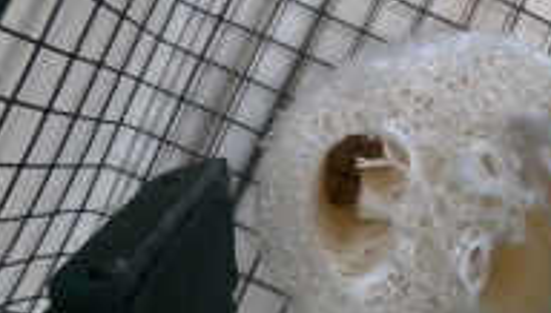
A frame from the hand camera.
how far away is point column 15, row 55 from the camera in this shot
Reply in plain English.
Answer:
19.4cm or so.
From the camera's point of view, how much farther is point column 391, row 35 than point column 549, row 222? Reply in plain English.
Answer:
Point column 391, row 35 sits 8.7cm further back.
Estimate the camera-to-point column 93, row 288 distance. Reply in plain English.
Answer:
Roughly 6.7cm from the viewpoint.
